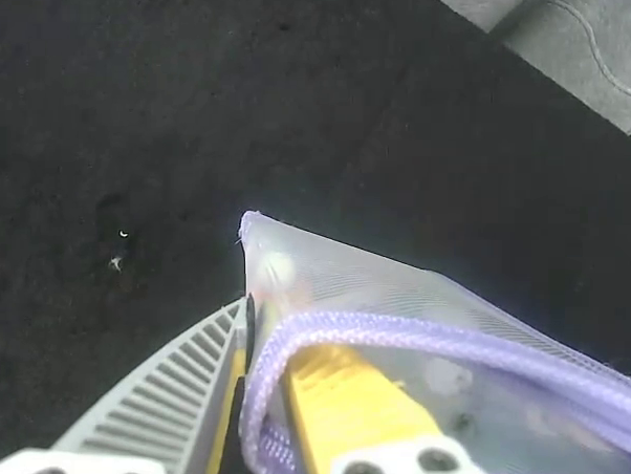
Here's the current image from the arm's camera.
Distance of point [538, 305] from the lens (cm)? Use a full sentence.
In this image, the depth of point [538, 305] is roughly 28.9 cm.
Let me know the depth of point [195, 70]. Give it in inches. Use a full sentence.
In this image, the depth of point [195, 70] is roughly 10.2 in.
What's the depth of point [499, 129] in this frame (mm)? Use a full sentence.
Seen from the camera, point [499, 129] lies at a depth of 287 mm.
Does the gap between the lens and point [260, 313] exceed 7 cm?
Yes
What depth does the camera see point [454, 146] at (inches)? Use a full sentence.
The camera is separated from point [454, 146] by 11.1 in.
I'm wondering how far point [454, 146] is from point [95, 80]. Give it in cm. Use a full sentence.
The segment joining point [95, 80] and point [454, 146] has a length of 20.3 cm.
